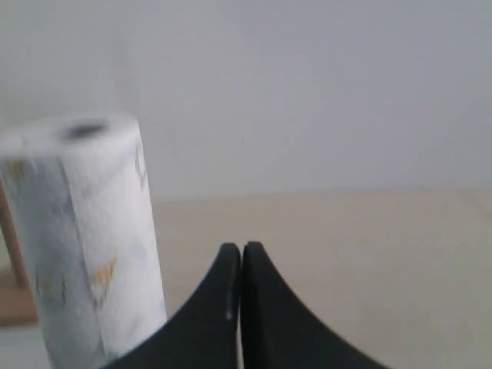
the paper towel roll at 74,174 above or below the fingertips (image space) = above
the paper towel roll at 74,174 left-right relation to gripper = left
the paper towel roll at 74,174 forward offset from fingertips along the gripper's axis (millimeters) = 93
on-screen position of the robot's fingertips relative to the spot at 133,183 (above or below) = below
